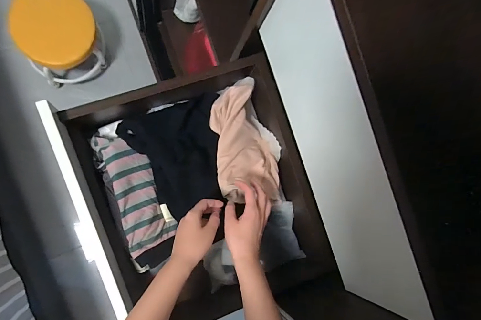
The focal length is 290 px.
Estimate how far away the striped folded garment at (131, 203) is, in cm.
54.2
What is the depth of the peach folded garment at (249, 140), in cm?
58.0
